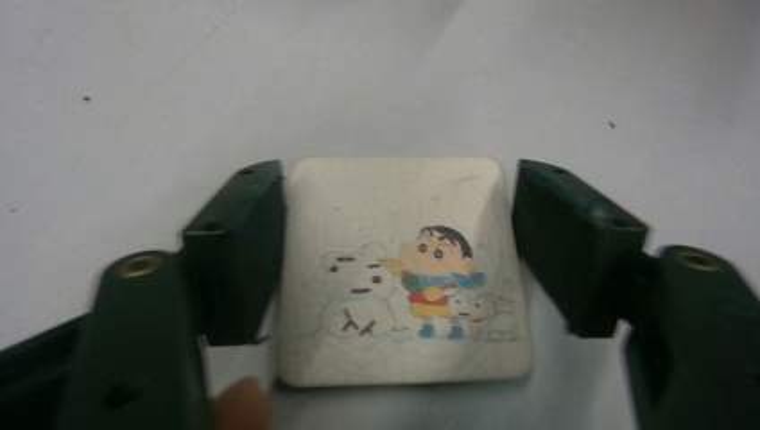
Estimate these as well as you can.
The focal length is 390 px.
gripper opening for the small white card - 2.2 in
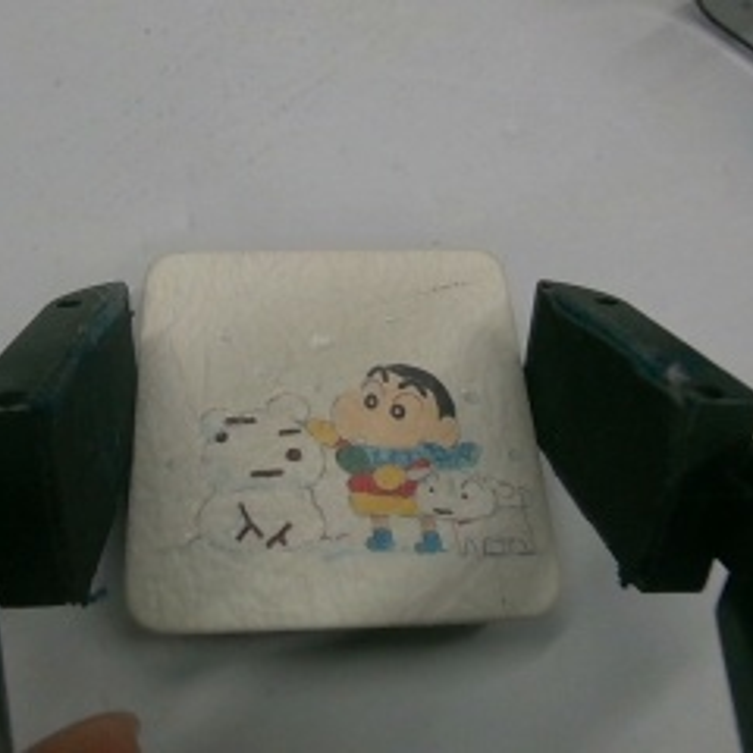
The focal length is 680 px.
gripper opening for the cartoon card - 2.1 in
